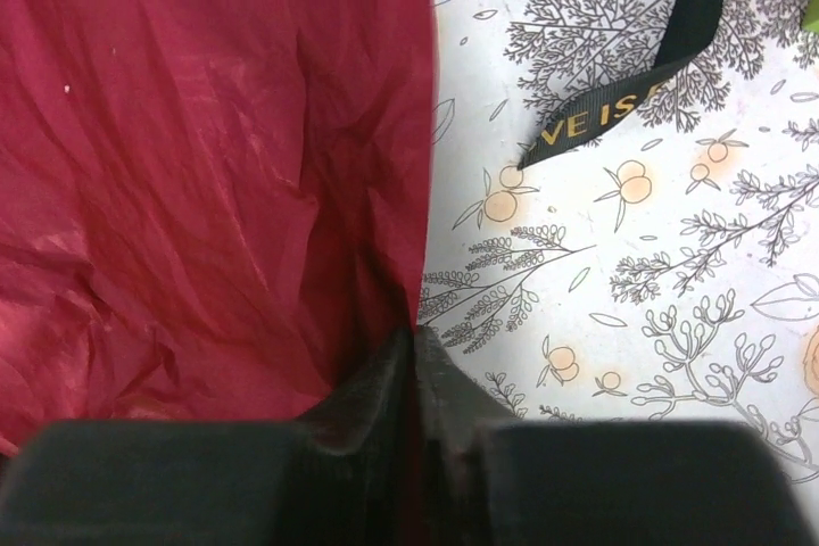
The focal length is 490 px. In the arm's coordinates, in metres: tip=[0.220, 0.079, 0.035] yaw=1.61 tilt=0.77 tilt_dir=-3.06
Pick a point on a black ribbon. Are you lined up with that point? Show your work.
Black ribbon: pixel (595, 110)
Where the gripper would land, going straight down: (411, 339)
Offset right in the image: about 0.059 m
Offset up in the image: about 0.071 m
Image right, in the arm's axes = (cos(yaw), sin(yaw)) = (cos(1.61), sin(1.61)) = (-0.039, 0.999)
Image up, in the arm's axes = (-sin(yaw), cos(yaw)) = (-0.999, -0.039)
Move = offset right * image right + offset up * image up = 0.059 * (-0.039, 0.999) + 0.071 * (-0.999, -0.039) = (-0.073, 0.056) m
Target = tip + move = (0.220, 0.079) + (-0.073, 0.056) = (0.147, 0.135) m
Distance to move = sqrt((-0.073)^2 + 0.056^2) = 0.092 m
Lined up (within 0.02 m)? 0.092 >= 0.02, so no
